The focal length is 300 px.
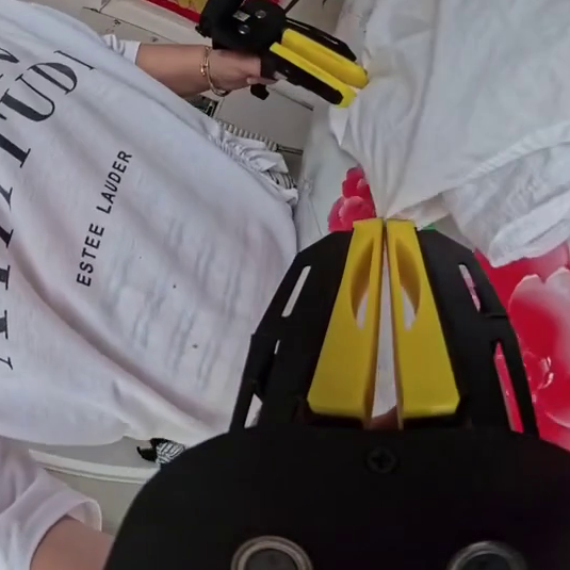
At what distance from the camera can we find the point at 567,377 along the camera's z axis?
127 mm

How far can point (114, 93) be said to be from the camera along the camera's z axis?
0.288 metres

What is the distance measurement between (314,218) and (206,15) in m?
0.302

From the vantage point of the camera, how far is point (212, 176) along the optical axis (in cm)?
34.6

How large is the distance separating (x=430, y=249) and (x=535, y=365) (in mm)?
141

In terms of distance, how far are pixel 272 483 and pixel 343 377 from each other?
1.15 inches

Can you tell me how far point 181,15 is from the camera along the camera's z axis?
181.1cm

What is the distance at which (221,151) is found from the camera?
35.0 centimetres

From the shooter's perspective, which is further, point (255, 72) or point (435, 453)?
point (255, 72)

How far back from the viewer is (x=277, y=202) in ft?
1.308

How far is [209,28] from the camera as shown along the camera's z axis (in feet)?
0.869

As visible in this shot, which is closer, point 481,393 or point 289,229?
point 481,393

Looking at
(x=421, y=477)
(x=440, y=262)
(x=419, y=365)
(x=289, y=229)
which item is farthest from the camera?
(x=289, y=229)

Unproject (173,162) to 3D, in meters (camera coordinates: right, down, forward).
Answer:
(-0.134, -0.131, 0.318)

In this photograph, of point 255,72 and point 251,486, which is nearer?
point 251,486

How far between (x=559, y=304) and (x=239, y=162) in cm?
37.3

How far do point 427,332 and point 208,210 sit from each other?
31.2 cm

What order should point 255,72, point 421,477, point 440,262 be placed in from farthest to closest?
1. point 255,72
2. point 440,262
3. point 421,477

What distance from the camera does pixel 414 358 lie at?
0.067 meters

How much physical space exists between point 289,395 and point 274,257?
1.073 ft

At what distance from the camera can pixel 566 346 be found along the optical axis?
0.426 feet

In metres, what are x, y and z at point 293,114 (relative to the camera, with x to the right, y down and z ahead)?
(0.013, -1.427, 2.288)

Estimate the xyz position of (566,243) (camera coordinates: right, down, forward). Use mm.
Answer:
(178, -19, 133)
